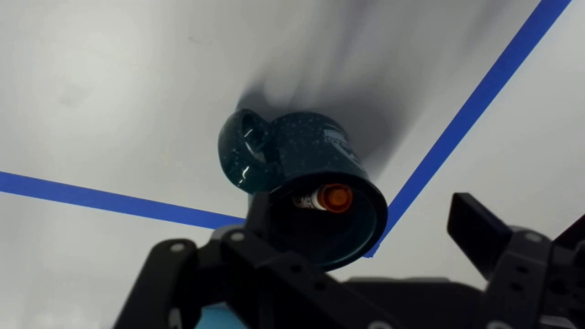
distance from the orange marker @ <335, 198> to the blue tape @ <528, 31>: 21.1 cm.
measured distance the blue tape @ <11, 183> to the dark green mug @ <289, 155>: 25.1 cm.
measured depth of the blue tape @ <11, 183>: 29.1 cm.
